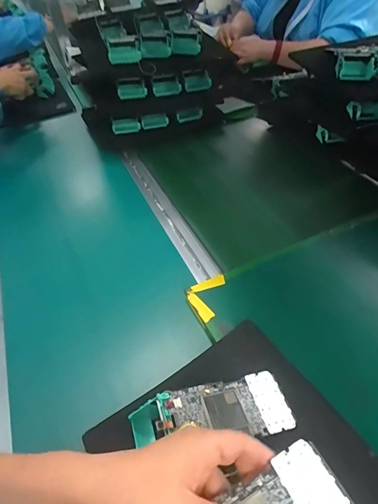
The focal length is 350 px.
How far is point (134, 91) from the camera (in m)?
0.84
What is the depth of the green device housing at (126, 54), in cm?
78.6
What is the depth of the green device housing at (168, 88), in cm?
86.1
